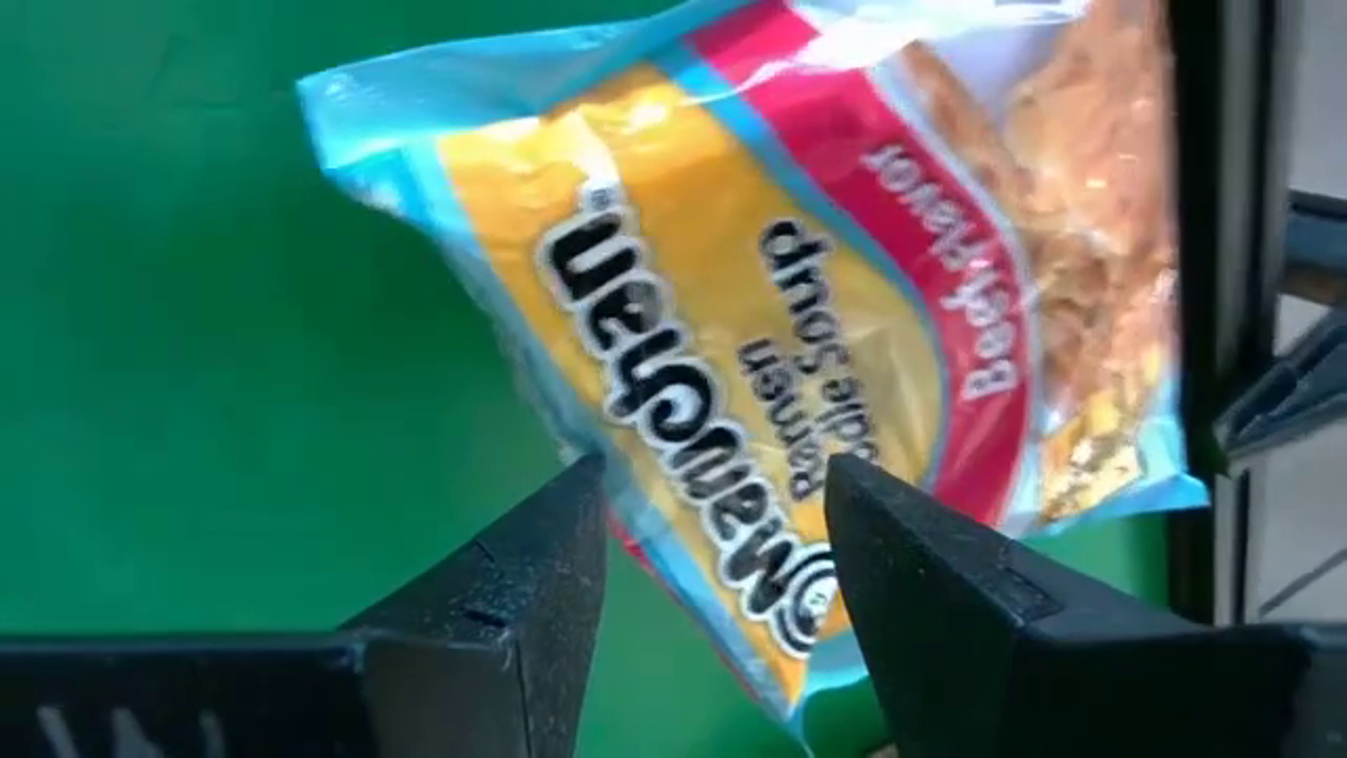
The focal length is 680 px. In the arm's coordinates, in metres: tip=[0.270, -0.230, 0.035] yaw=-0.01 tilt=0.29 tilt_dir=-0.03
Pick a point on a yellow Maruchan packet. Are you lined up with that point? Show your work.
Yellow Maruchan packet: pixel (845, 361)
Spot straight below the gripper: (720, 479)
Error right in the picture: about 0.018 m
Error up in the picture: about 0.021 m
Picture right, in the arm's axes = (cos(yaw), sin(yaw)) = (cos(-0.01), sin(-0.01)) = (1.000, -0.010)
Picture up, in the arm's axes = (-sin(yaw), cos(yaw)) = (0.010, 1.000)
Move = error right * picture right + error up * picture up = 0.018 * (1.000, -0.010) + 0.021 * (0.010, 1.000) = (0.018, 0.021) m
Target = tip + move = (0.270, -0.230) + (0.018, 0.021) = (0.288, -0.209) m
Distance to move = sqrt(0.018^2 + 0.021^2) = 0.028 m
Lined up (within 0.02 m)? 0.028 >= 0.02, so no
